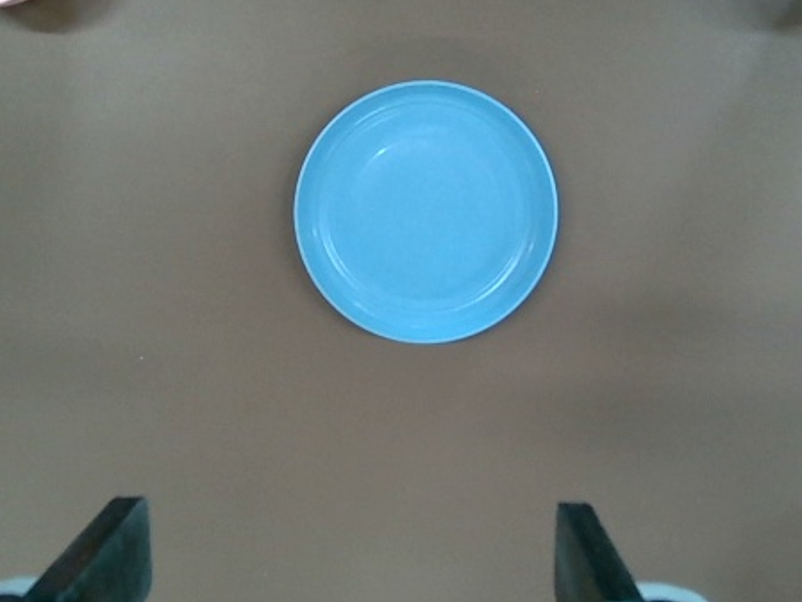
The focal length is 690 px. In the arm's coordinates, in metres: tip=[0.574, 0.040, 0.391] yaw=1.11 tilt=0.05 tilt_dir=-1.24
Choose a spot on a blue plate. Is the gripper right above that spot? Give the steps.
Blue plate: at (426, 209)
Where the gripper would land: (403, 268)
Offset right in the image ≈ 0.018 m
Offset up in the image ≈ 0.047 m
Image right, in the arm's axes = (cos(yaw), sin(yaw)) = (cos(1.11), sin(1.11)) = (0.445, 0.896)
Image up, in the arm's axes = (-sin(yaw), cos(yaw)) = (-0.896, 0.445)
Move = offset right · image right + offset up · image up = 0.018 · (0.445, 0.896) + 0.047 · (-0.896, 0.445) = (-0.034, 0.037) m
Target = tip + move = (0.574, 0.040) + (-0.034, 0.037) = (0.540, 0.077) m
Distance to move = √((-0.034)² + 0.037²) = 0.050 m
Lined up (within 0.02 m)? 0.050 ≥ 0.02, so no
